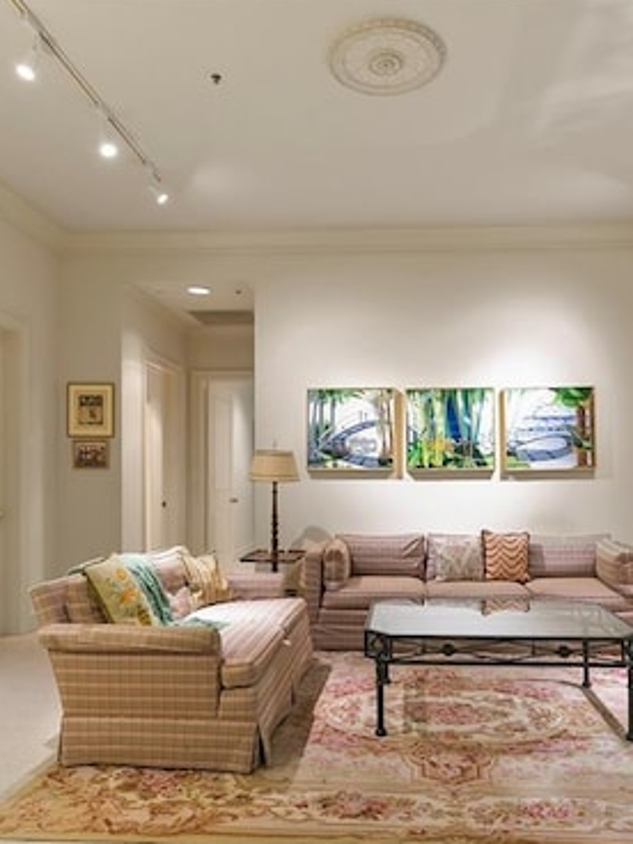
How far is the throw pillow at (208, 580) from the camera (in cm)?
387.9
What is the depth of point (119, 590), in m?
2.820
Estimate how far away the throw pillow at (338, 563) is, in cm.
478.5
